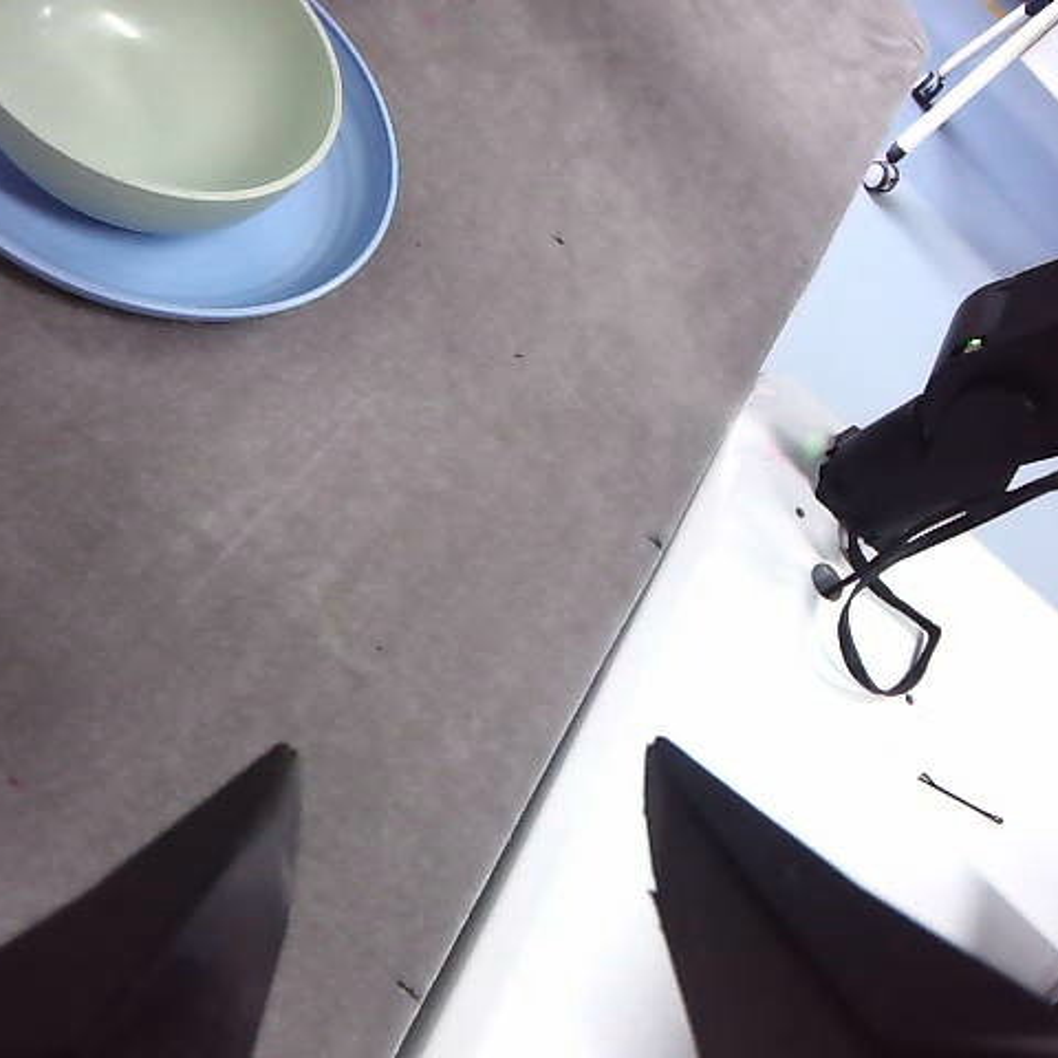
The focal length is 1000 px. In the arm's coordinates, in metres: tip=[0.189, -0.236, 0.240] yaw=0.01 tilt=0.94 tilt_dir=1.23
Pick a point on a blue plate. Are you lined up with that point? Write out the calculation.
Blue plate: pixel (289, 254)
Where the gripper would land, going straight down: (169, 954)
Error right in the image ≈ 0.009 m
Error up in the image ≈ 0.263 m
Image right, in the arm's axes = (cos(yaw), sin(yaw)) = (cos(0.01), sin(0.01)) = (1.000, 0.010)
Image up, in the arm's axes = (-sin(yaw), cos(yaw)) = (-0.010, 1.000)
Move = error right * image right + error up * image up = 0.009 * (1.000, 0.010) + 0.263 * (-0.010, 1.000) = (0.006, 0.263) m
Target = tip + move = (0.189, -0.236) + (0.006, 0.263) = (0.195, 0.027) m
Distance to move = sqrt(0.006^2 + 0.263^2) = 0.263 m
Lined up (within 0.02 m)? 0.263 >= 0.02, so no
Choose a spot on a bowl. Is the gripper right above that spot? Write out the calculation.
Bowl: pixel (166, 115)
Where the gripper would land, going straight down: (169, 954)
Error right in the image ≈ -0.048 m
Error up in the image ≈ 0.312 m
Image right, in the arm's axes = (cos(yaw), sin(yaw)) = (cos(0.01), sin(0.01)) = (1.000, 0.010)
Image up, in the arm's axes = (-sin(yaw), cos(yaw)) = (-0.010, 1.000)
Move = error right * image right + error up * image up = -0.048 * (1.000, 0.010) + 0.312 * (-0.010, 1.000) = (-0.051, 0.312) m
Target = tip + move = (0.189, -0.236) + (-0.051, 0.312) = (0.138, 0.076) m
Distance to move = sqrt((-0.051)^2 + 0.312^2) = 0.316 m
Lined up (within 0.02 m)? 0.316 >= 0.02, so no
